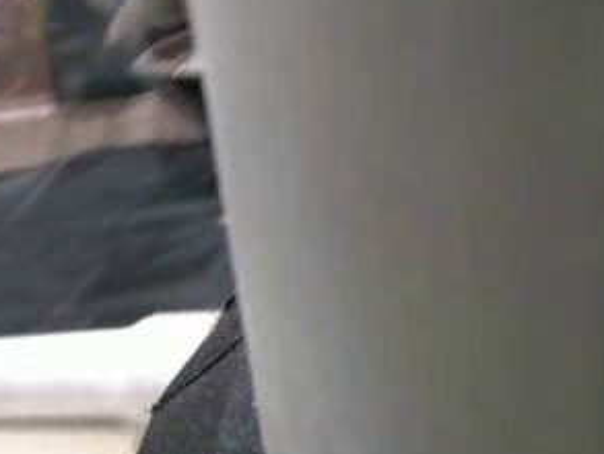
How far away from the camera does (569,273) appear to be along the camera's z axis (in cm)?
5.2

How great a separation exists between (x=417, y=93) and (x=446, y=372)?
0.069 feet

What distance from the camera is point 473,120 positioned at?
49 millimetres

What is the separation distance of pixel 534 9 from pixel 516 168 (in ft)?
0.033

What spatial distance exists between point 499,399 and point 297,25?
3.0 cm

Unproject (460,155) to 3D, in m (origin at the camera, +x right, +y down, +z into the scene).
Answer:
(0.010, -0.004, 0.050)

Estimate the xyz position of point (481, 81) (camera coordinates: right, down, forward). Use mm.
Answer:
(11, -9, 47)

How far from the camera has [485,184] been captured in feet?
0.166

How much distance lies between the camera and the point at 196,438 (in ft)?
0.254

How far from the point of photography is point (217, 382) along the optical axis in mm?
80

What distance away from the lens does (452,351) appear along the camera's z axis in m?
0.058

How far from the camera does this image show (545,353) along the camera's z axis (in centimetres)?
5.6

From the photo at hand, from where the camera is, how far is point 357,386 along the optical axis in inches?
2.51

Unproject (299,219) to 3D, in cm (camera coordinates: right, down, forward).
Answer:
(0.0, -0.1, 6.0)

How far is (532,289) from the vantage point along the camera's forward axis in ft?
0.175
